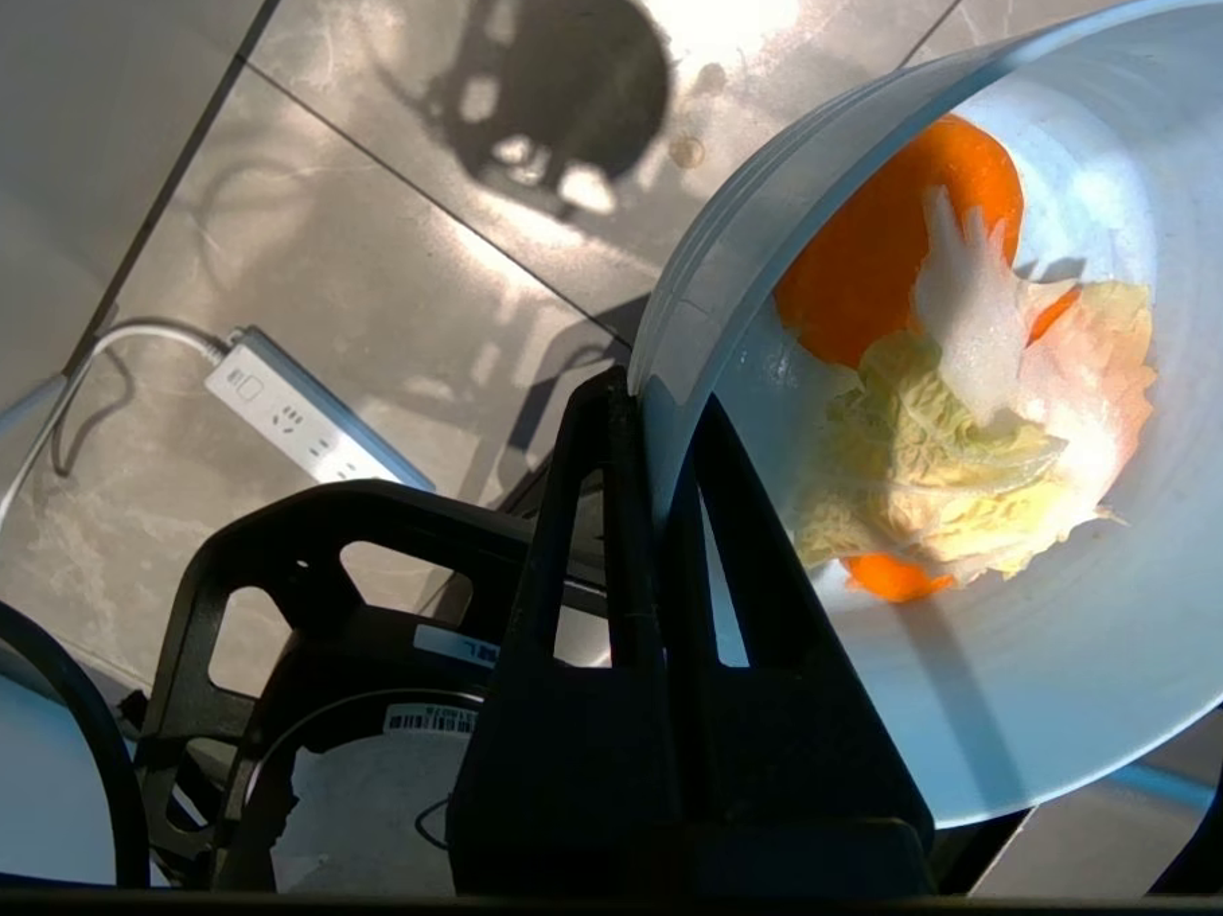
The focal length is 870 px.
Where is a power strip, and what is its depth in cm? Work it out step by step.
Location: (269, 389)
Endpoints: (295, 461), (343, 403)
Apparent span = √((343 - 295)² + (461 - 403)²) = 75 px
Real span ≈ 6.4 cm
Depth = focal length × real span / apparent span = 870 × 6.4 / 75 = 74.2 cm
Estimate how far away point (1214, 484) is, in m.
0.191
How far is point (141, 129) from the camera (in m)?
0.501
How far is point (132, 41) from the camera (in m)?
0.414
